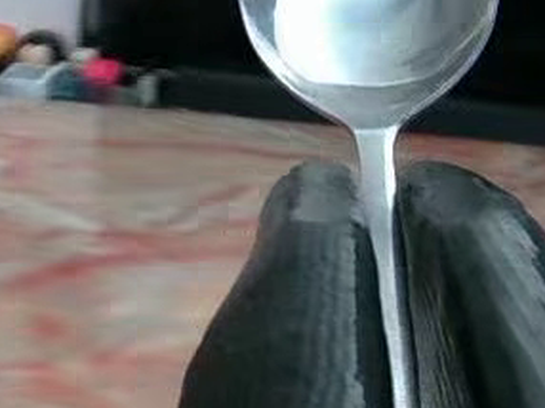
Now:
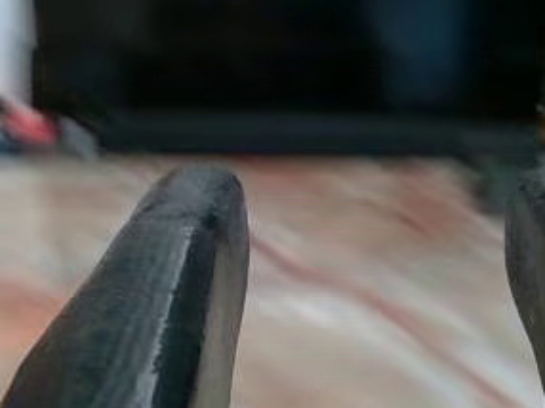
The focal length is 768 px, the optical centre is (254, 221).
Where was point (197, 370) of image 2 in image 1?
on the gripper
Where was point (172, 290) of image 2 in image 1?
on the gripper
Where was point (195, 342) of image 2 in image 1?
on the gripper
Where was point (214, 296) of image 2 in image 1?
on the gripper
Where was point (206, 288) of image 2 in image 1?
on the gripper
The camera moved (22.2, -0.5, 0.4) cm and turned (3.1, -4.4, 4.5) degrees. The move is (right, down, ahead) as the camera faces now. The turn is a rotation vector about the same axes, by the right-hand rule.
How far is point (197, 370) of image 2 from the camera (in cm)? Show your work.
Match in image 1: it moves with the camera, so can't triangulate
Depth ≈ 6.2 cm
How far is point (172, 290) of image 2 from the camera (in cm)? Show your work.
Match in image 1: it moves with the camera, so can't triangulate
Depth ≈ 6.6 cm
